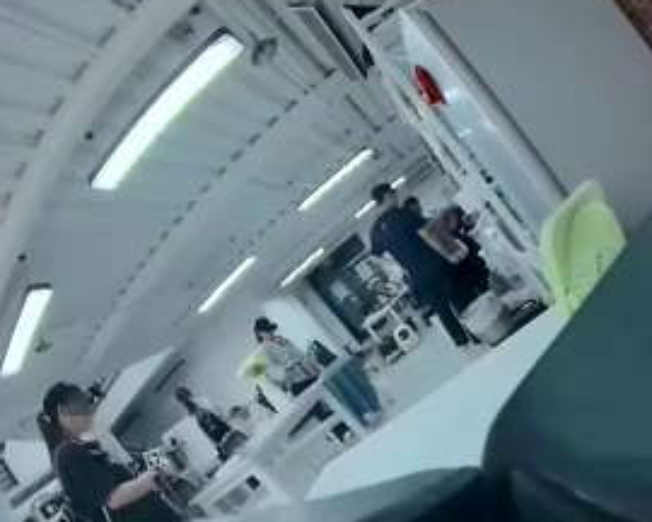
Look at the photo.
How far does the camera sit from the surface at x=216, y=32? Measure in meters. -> About 1.964 m
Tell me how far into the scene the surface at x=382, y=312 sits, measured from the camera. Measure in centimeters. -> About 476.7 cm
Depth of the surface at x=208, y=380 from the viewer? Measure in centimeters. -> About 533.3 cm
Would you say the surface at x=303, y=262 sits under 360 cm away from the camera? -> Nope
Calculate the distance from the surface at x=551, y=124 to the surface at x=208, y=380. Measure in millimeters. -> About 5432 mm
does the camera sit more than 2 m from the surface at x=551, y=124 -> Nope
